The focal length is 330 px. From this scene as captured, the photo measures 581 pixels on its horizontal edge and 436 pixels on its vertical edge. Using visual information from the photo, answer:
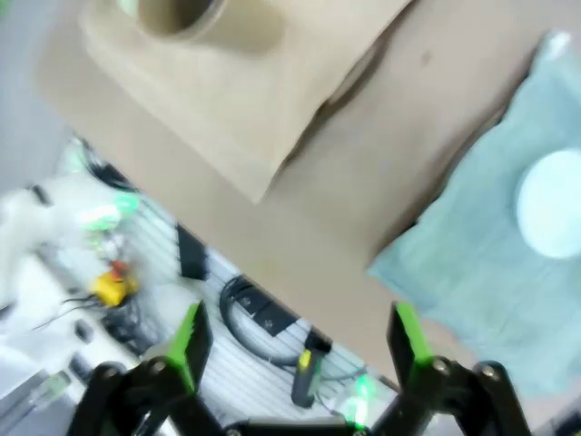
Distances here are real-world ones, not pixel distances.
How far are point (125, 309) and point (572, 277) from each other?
34.40 inches

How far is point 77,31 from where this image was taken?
0.39m

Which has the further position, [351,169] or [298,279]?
[298,279]

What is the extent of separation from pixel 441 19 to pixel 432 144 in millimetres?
141

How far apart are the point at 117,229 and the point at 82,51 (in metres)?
0.39

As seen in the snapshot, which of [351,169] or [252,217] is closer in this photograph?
[351,169]

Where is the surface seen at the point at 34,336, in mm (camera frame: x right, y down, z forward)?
(-662, 283, 617)

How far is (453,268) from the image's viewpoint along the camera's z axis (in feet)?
1.16

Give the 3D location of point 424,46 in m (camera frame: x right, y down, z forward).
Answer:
(0.138, -0.189, 0.295)

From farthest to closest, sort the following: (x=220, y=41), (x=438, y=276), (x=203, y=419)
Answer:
(x=438, y=276)
(x=220, y=41)
(x=203, y=419)

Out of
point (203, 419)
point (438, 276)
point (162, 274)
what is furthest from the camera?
point (162, 274)

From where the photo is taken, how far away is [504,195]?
31.3 cm

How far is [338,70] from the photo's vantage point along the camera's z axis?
1.048ft

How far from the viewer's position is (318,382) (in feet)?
2.05

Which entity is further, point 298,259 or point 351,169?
point 298,259

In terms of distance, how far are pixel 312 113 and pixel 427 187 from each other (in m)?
0.15

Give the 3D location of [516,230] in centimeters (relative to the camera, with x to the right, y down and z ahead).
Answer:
(25.9, 0.6, 32.4)

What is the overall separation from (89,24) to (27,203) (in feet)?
1.05

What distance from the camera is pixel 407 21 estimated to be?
11.42 inches

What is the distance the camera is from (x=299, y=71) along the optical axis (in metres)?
0.34

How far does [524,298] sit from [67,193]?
0.77 metres

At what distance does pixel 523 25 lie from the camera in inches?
9.83

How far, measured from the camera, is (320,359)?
596mm
